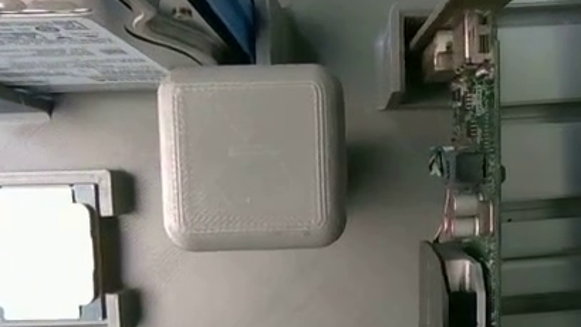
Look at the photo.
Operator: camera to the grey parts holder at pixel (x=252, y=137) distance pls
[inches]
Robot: 3.4 in.
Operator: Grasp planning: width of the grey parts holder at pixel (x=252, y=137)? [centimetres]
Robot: 2.8 cm.
